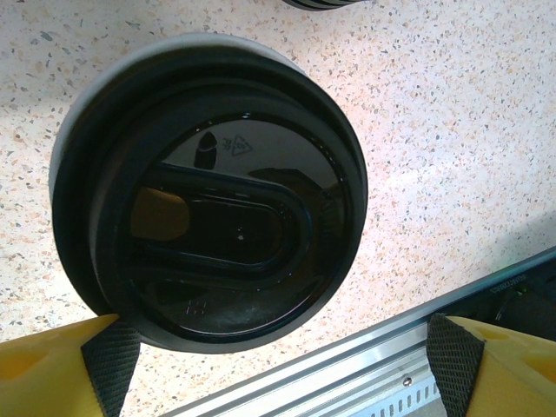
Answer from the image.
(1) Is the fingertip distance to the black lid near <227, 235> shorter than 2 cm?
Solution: nope
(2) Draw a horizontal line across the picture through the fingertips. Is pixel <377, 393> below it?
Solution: yep
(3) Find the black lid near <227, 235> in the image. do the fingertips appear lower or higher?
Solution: lower
